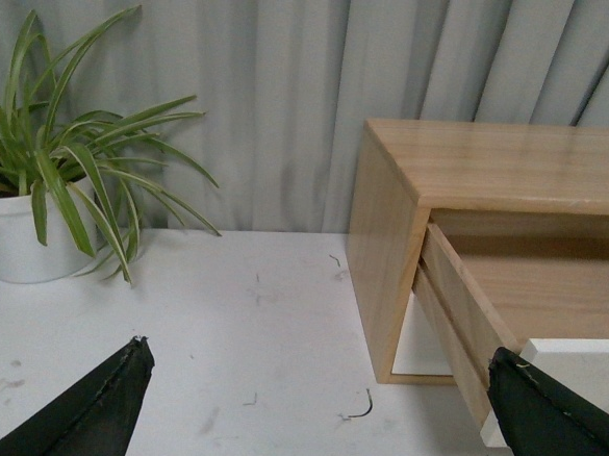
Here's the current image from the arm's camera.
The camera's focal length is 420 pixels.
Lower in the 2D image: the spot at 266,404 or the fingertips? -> the spot at 266,404
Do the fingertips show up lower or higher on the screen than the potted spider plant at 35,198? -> lower
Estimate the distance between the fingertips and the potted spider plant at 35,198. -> about 40.6 centimeters
